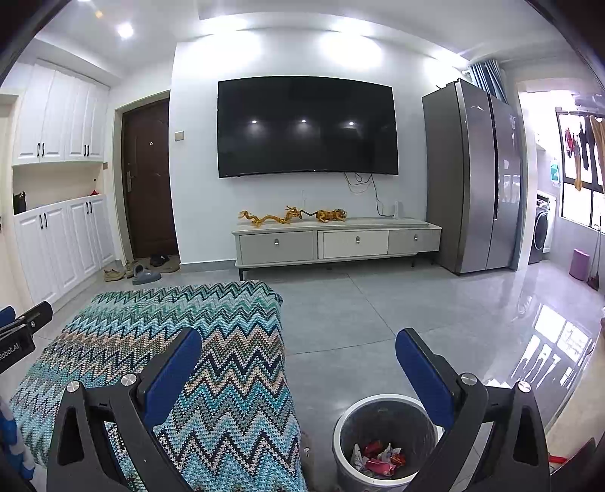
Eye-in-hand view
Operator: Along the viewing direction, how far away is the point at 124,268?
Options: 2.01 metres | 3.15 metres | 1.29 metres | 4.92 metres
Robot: 2.01 metres
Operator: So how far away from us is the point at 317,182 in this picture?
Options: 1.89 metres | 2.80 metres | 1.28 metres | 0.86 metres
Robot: 1.89 metres
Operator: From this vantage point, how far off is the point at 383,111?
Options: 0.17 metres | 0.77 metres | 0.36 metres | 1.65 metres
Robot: 1.65 metres
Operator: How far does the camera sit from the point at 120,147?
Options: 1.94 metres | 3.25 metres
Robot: 1.94 metres
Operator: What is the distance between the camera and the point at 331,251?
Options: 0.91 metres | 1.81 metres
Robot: 1.81 metres
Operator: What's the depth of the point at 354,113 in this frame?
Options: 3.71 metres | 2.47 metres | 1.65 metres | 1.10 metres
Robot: 1.65 metres
